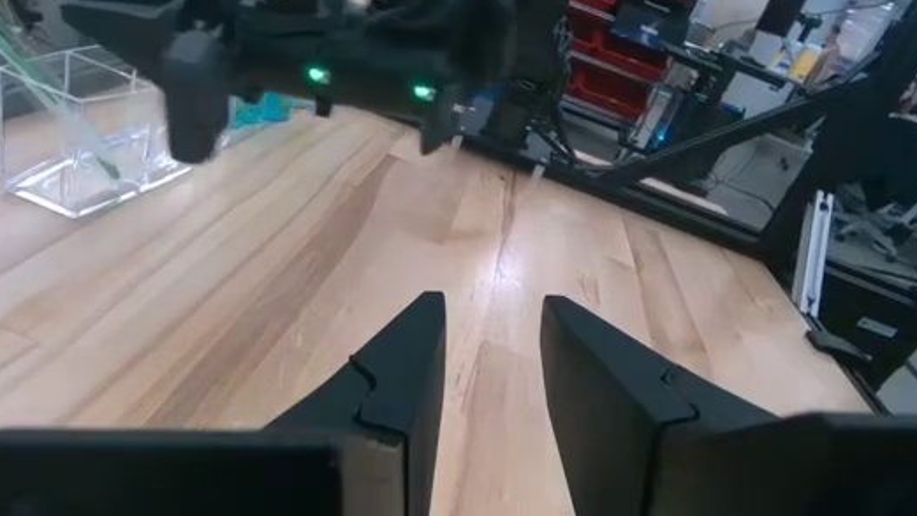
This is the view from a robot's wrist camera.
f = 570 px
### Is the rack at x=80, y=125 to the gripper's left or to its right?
Measured against the claw, the rack at x=80, y=125 lies left.

